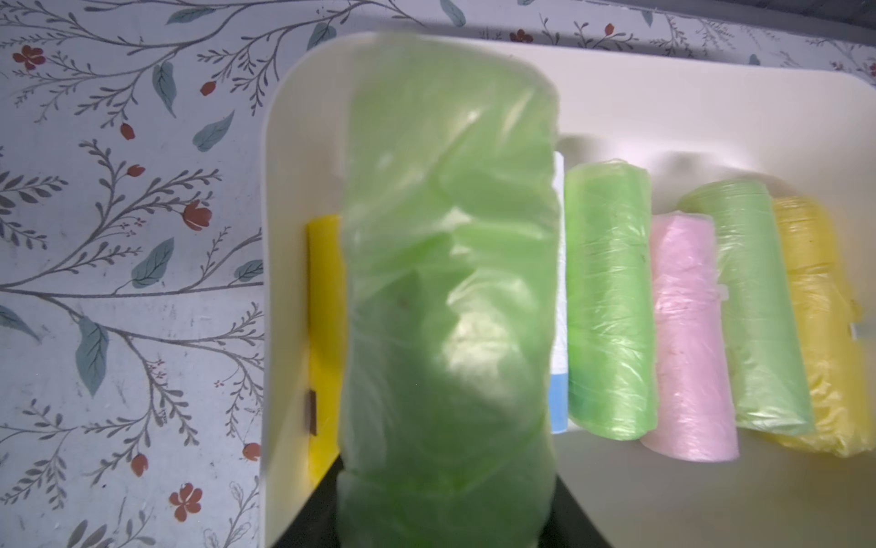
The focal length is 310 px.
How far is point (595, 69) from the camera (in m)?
0.163
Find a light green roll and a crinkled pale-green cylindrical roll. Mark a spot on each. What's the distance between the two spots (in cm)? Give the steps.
Light green roll: at (764, 356), depth ≈ 18.0 cm
Crinkled pale-green cylindrical roll: at (612, 389), depth ≈ 16.2 cm
Offset in the image plane ≈ 10.1 cm
Depth offset = 18.0 − 16.2 = 1.8 cm
Total distance = √(offset in the image plane² + depth offset²) = √(10.1² + 1.8²) = 10.3 cm
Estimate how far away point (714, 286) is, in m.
0.183
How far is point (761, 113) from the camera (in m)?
0.205
